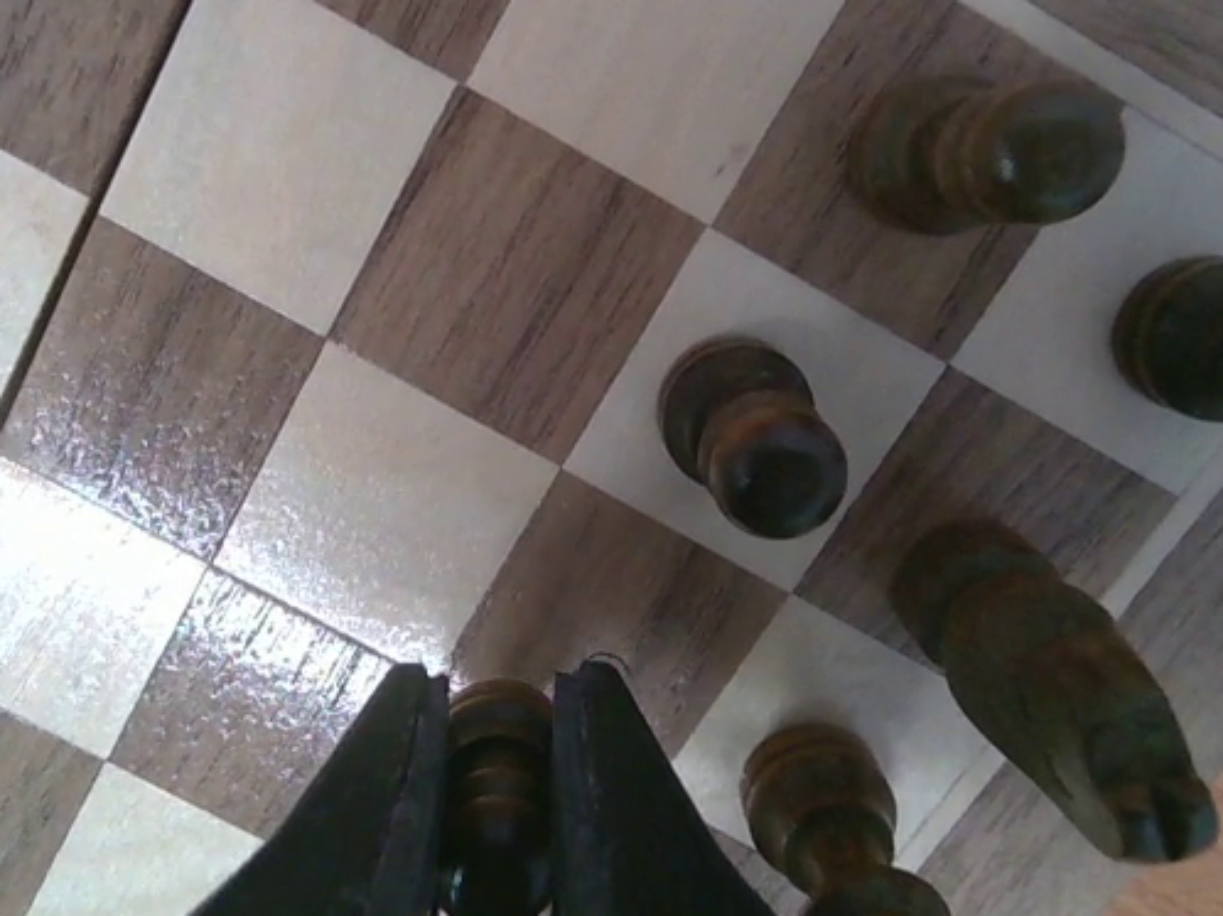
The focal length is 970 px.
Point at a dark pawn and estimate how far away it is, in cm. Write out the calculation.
Pixel: (1194, 337)
Opposite edges: (1195, 259), (1195, 416)
Size in pixels = 416 − 259 = 157 px
Actual size ≈ 1.6 cm
Distance from the camera = focal length × actual size / size in pixels = 970 × 1.6 / 157 = 9.9 cm
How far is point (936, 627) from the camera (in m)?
0.099
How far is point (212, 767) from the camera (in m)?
0.118
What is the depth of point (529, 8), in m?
0.097
